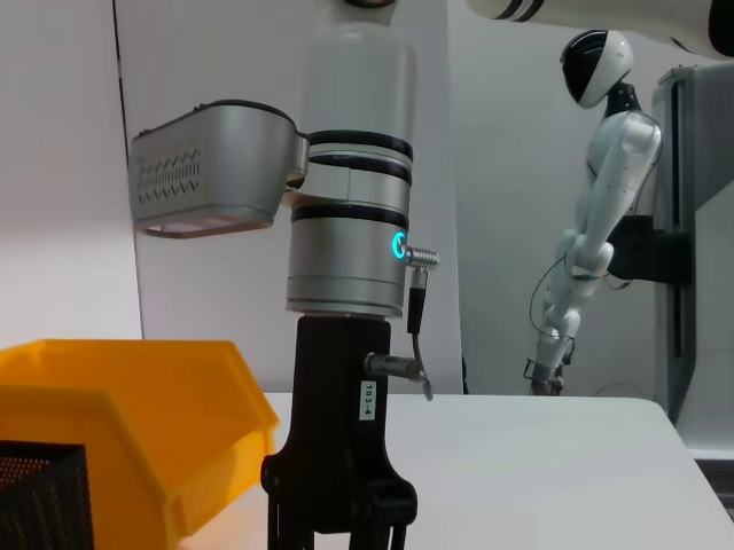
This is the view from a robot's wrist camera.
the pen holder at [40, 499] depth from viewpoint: 31.0 cm
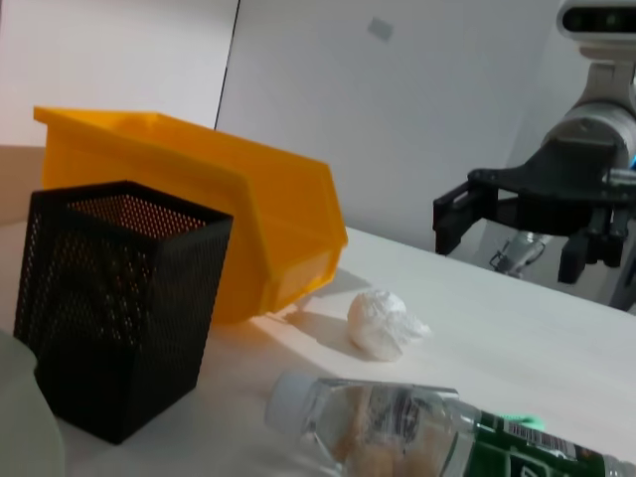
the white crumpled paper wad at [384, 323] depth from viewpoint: 43.4 cm
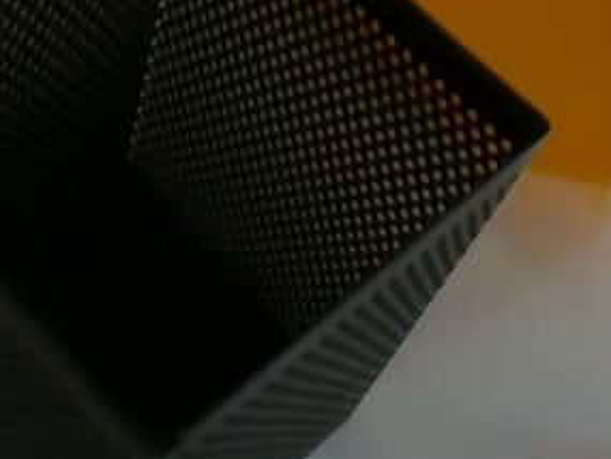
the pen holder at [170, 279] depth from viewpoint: 26.8 cm
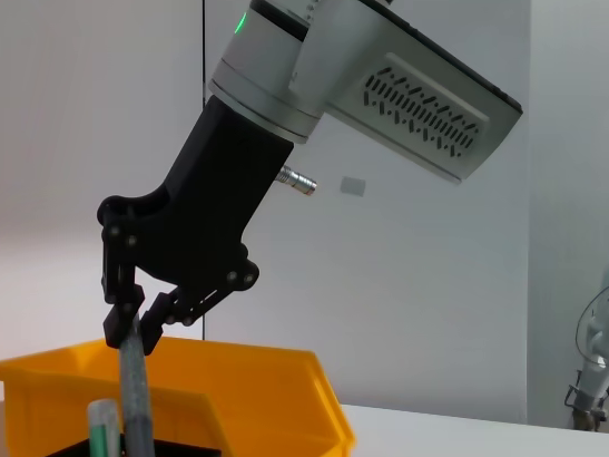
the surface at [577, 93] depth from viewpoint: 230.3 cm
